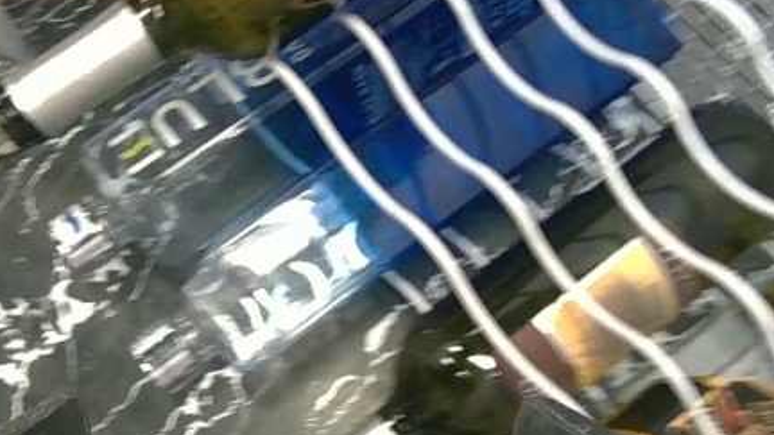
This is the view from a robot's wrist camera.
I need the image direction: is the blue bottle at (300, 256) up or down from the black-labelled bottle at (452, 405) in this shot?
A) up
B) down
A
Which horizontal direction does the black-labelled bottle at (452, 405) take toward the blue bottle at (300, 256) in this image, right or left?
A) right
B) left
B
